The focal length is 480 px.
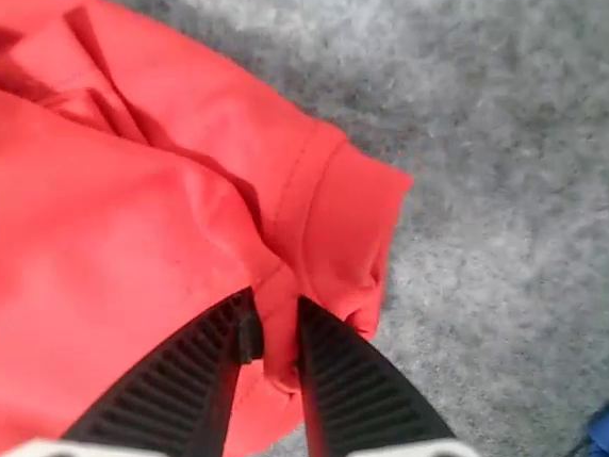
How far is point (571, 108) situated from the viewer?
0.13 meters

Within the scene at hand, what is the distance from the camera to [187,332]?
0.11 metres

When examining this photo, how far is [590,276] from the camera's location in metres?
0.16

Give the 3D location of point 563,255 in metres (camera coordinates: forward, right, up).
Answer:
(0.152, 0.080, -0.008)

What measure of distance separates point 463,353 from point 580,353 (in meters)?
0.04

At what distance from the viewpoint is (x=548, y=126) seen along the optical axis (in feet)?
0.44

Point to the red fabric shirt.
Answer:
(115, 182)

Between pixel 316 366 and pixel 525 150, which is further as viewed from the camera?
pixel 525 150

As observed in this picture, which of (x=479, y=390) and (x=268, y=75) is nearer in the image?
(x=268, y=75)

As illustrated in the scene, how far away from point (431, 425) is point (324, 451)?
0.062ft

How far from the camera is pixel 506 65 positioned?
0.418ft

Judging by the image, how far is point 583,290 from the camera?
158 mm

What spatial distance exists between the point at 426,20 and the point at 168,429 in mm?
109

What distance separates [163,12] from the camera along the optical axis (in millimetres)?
126

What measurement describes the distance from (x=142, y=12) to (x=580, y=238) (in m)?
0.14

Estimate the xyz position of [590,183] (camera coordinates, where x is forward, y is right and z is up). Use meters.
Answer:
(0.142, 0.082, 0.013)

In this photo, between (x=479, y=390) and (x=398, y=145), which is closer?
(x=398, y=145)

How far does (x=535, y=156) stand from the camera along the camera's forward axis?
138 mm
